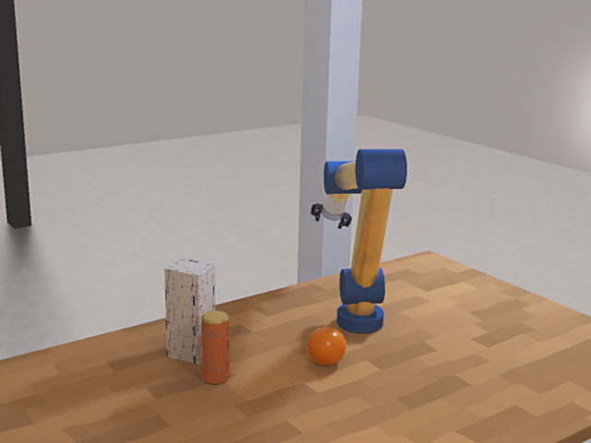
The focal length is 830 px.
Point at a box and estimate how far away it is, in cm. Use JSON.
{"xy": [187, 306], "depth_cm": 163.5}
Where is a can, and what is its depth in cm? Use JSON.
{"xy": [215, 347], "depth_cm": 156.1}
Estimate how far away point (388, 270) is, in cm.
217.9
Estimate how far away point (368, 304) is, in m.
1.819
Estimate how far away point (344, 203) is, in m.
2.087
